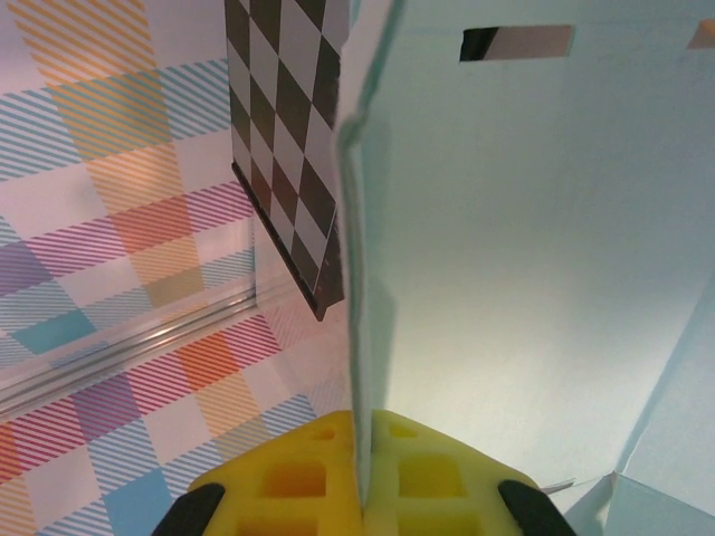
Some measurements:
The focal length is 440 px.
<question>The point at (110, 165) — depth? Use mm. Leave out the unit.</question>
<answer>446</answer>
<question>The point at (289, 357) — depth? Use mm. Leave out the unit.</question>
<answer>732</answer>
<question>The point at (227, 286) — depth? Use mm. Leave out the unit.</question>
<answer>784</answer>
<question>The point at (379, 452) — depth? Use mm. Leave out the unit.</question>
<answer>72</answer>
